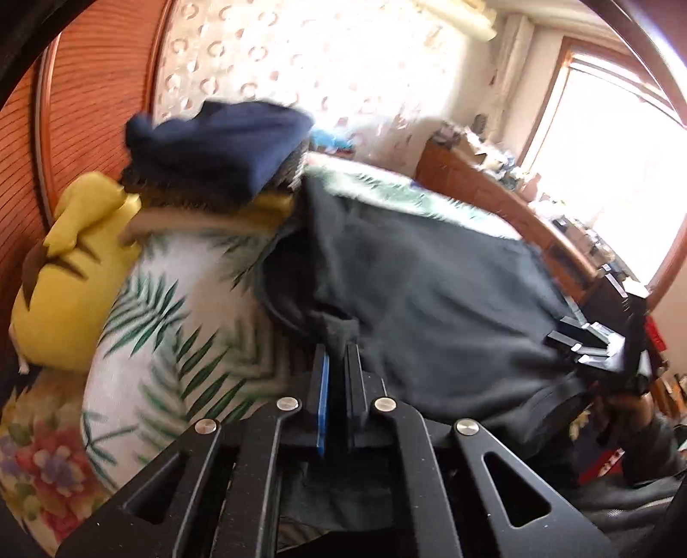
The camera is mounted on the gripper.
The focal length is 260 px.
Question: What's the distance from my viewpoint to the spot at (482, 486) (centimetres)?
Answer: Approx. 4.2cm

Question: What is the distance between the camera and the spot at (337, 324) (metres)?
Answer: Approx. 0.143m

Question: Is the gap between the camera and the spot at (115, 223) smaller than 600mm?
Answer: Yes

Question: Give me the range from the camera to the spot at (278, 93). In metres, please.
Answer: Approx. 1.505m

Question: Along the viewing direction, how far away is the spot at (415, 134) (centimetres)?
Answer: Approx. 191.3cm

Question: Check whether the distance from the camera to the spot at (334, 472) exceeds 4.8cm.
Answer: Yes

